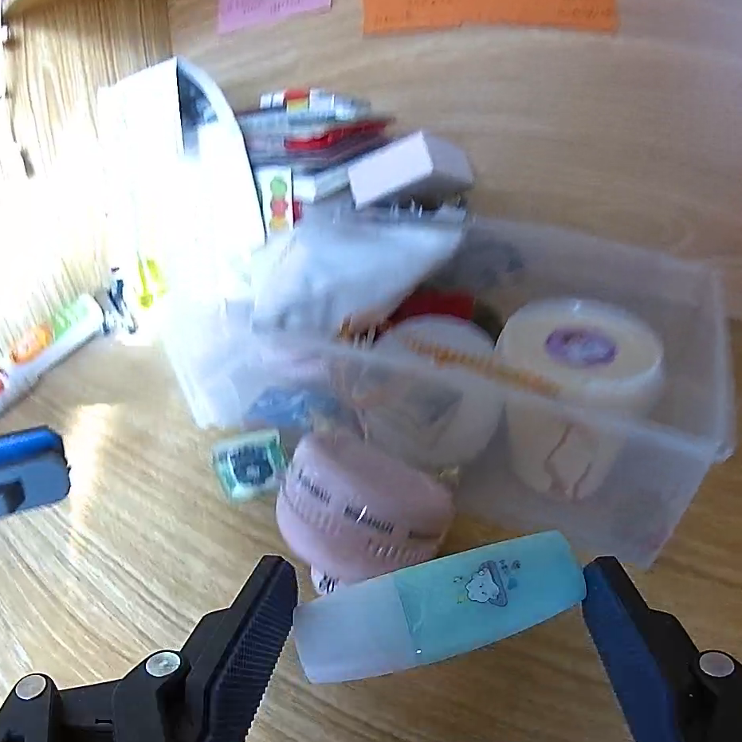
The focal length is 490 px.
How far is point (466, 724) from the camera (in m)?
0.147
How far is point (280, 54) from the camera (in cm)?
34.9
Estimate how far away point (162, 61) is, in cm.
36.4
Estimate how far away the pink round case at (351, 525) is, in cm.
17.0
